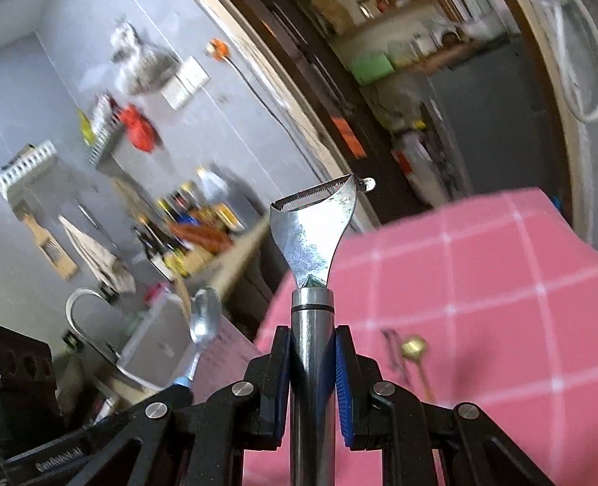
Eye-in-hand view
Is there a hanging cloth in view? Yes.
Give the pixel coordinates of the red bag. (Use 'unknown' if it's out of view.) (x=138, y=128)
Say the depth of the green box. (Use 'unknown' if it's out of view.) About 1452 millimetres.
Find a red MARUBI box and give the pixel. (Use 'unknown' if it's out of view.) unknown
